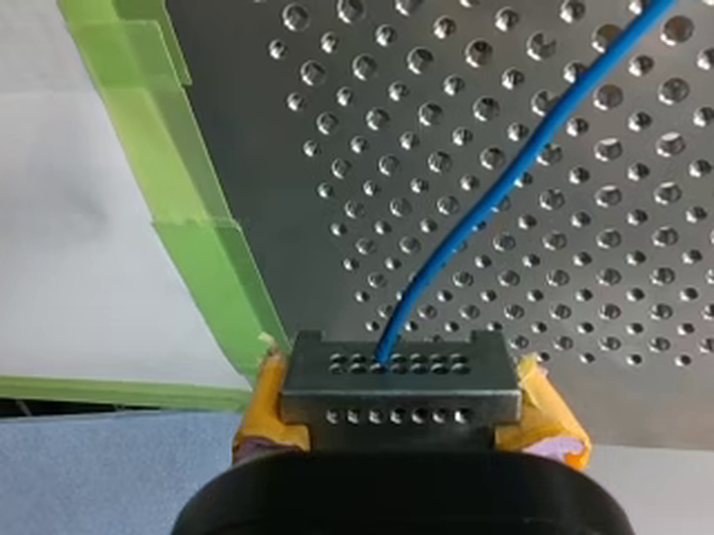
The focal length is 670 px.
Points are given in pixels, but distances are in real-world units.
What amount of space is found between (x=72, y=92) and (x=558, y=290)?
222 millimetres

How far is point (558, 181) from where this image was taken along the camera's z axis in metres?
0.255

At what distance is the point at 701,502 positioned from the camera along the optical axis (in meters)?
0.375

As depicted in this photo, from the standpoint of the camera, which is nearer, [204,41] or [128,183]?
[204,41]

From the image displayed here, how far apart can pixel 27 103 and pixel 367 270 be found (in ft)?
0.535

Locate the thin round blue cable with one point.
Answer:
[514,168]

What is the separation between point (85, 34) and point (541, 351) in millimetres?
237

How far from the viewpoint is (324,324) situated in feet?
1.132

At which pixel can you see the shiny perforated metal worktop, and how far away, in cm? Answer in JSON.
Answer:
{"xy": [692, 277], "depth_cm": 26.8}

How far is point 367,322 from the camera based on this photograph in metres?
0.336

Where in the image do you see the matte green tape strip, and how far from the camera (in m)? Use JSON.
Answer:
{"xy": [195, 210], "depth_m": 0.313}

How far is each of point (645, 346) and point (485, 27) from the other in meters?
0.164

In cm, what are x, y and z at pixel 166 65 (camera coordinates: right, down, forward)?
(-7.3, -7.7, 26.4)

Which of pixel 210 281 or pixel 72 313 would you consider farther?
pixel 72 313

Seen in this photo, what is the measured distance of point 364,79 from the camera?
247mm

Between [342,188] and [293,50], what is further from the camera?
[342,188]

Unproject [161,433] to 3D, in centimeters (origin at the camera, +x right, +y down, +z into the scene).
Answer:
(-13.1, 11.2, 45.5)

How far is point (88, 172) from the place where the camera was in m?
0.317

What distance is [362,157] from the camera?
269mm

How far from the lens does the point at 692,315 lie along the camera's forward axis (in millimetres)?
281
